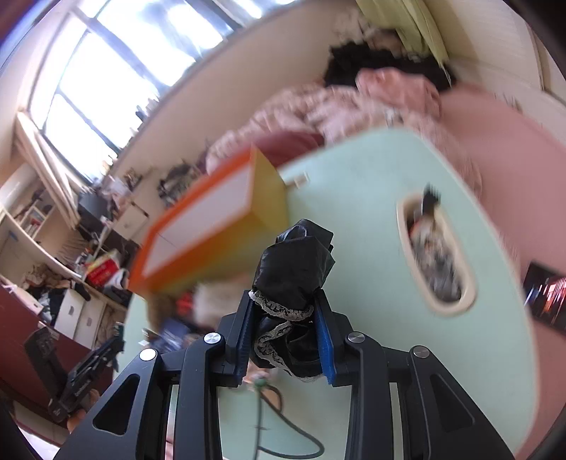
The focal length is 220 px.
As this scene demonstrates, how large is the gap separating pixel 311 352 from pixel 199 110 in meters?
1.51

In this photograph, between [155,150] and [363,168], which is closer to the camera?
[363,168]

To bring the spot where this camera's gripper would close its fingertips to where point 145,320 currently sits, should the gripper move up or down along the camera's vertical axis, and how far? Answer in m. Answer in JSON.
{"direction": "down", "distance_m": 0.125}

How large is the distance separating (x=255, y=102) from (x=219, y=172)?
1165mm

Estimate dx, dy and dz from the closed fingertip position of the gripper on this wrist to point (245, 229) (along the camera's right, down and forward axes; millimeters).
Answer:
(-34, -42, 61)

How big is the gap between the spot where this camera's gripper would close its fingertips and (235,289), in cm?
7.3

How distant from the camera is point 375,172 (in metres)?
0.20

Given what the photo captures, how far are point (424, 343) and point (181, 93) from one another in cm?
158.0

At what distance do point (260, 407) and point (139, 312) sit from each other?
0.37 m

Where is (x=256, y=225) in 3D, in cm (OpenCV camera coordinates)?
(-2.3, -0.9, 18.8)

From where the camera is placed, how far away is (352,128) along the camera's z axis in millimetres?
387

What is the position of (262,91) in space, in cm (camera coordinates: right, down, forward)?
(-12.9, -90.2, 113.4)

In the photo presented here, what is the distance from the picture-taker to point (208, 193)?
32.2cm

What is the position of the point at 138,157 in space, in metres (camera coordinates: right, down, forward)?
(-1.133, -0.610, 1.336)

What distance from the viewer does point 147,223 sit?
1.33 metres

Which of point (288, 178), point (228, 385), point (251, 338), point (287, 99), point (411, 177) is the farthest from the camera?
point (287, 99)

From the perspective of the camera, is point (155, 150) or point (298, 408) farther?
point (155, 150)

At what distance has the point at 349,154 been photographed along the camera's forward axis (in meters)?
0.25

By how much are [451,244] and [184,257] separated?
0.803 feet

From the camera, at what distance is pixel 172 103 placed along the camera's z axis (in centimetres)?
110.8

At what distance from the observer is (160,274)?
232 mm

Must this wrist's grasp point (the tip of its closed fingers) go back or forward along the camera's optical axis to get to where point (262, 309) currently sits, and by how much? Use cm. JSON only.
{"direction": "back", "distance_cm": 3.0}

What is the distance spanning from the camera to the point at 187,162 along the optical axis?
56.30 inches

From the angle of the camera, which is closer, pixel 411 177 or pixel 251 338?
pixel 251 338

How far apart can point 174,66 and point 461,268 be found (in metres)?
1.69

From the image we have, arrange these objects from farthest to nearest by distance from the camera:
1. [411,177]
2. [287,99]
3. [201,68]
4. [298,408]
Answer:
[201,68], [287,99], [411,177], [298,408]

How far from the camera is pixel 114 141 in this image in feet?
4.22
